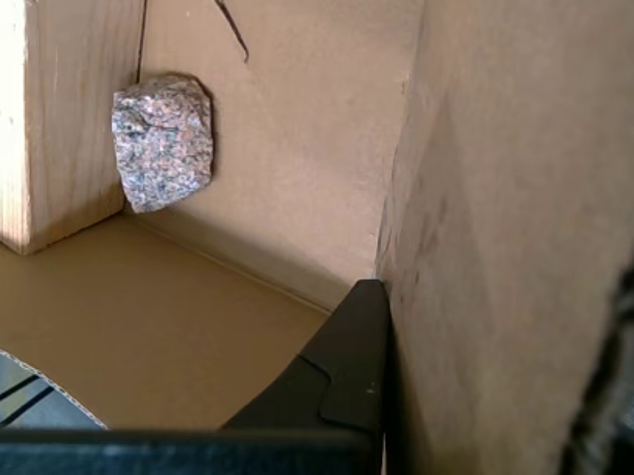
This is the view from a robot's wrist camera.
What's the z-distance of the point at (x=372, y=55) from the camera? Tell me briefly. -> Maybe 211 mm.
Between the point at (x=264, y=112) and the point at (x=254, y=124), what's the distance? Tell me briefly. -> The distance is about 8 mm.
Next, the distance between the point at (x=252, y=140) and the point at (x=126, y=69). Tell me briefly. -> 61 mm or so.
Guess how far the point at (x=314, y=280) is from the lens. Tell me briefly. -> Approximately 273 mm.
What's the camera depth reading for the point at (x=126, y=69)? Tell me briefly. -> Looks like 255 mm.
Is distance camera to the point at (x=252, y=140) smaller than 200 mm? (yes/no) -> No.
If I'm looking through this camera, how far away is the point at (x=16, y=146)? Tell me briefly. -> Its depth is about 238 mm.
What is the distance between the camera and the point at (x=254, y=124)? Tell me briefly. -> Looks like 250 mm.
